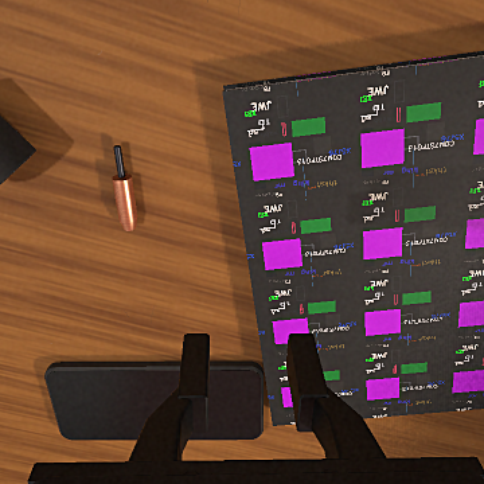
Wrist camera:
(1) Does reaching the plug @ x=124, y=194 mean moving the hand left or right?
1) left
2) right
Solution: 1)
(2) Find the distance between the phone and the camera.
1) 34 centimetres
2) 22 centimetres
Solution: 1)
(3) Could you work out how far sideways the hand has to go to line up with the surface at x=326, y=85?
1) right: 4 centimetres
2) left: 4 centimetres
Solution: 1)
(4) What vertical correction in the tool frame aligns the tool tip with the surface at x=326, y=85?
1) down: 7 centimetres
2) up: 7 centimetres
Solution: 2)
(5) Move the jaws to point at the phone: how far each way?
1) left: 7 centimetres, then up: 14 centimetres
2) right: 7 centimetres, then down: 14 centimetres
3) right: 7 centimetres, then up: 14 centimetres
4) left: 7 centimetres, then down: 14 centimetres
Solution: 4)
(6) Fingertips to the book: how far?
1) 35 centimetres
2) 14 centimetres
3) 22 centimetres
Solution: 2)
